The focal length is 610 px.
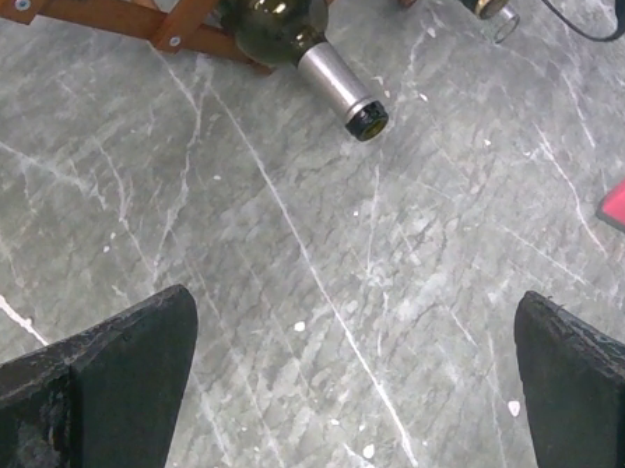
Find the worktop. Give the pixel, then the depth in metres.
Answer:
[417, 250], 0.453 metres

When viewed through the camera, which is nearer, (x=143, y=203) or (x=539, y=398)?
(x=539, y=398)

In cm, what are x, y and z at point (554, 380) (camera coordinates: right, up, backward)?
(4.6, -2.8, -11.0)

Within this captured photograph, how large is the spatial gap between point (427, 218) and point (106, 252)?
234mm

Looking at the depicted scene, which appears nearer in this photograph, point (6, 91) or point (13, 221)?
point (13, 221)

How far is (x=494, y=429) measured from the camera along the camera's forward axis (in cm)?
40.2

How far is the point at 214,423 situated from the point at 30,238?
0.182m

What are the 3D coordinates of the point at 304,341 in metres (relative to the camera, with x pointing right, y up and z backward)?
(-0.004, -0.074, -0.420)

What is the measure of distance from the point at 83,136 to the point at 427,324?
0.293m

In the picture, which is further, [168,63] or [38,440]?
[168,63]

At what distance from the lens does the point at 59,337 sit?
0.412m

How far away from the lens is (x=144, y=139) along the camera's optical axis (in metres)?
0.475

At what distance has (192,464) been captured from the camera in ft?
1.263

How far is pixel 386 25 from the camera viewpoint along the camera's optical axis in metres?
0.541

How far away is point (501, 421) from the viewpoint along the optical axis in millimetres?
405

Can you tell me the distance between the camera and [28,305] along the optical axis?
1.374 feet

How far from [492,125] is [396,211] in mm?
125

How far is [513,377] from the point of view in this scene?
418mm
